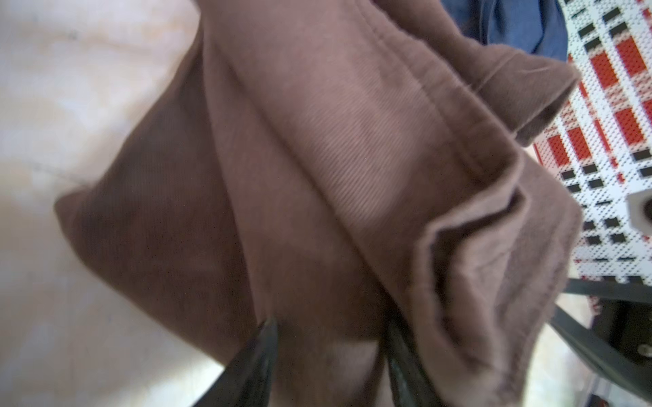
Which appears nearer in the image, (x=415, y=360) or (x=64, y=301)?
(x=415, y=360)

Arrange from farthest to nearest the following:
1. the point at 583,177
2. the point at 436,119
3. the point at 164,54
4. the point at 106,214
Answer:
1. the point at 583,177
2. the point at 164,54
3. the point at 106,214
4. the point at 436,119

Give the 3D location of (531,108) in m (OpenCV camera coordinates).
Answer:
(0.098, -0.042, 0.111)

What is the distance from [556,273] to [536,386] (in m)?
0.319

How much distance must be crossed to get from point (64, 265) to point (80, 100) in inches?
3.17

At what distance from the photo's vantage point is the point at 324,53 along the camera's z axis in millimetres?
89

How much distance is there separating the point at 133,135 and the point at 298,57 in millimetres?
107

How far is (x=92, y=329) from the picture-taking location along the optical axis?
0.347 ft

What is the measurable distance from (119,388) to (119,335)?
0.070 ft

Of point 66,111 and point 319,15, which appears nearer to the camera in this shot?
point 319,15

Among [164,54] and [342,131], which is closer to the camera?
[342,131]

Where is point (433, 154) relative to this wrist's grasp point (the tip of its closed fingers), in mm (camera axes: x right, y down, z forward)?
(40, -67, -8)

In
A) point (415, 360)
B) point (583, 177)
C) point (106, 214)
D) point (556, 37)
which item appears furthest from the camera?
point (583, 177)

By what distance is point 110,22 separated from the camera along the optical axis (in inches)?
5.40

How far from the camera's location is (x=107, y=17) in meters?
0.137

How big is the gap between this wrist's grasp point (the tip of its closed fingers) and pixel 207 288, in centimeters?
7.4

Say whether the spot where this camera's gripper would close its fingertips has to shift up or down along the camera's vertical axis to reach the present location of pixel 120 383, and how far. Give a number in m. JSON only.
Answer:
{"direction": "down", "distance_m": 0.029}

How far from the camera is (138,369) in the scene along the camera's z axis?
0.111 meters

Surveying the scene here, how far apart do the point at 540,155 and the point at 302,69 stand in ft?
2.335

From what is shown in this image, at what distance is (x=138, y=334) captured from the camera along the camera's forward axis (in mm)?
113

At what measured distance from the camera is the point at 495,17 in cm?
23.6

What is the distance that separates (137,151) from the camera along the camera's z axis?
0.125 meters

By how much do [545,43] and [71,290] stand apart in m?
0.430

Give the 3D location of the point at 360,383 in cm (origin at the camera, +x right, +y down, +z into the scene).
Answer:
(1.2, 6.4, 8.6)

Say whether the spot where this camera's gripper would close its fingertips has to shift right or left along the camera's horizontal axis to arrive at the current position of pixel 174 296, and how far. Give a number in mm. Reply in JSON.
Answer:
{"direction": "left", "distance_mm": 83}

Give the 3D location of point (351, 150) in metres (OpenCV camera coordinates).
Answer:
(0.008, -0.018, 0.084)

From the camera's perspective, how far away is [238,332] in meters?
0.123
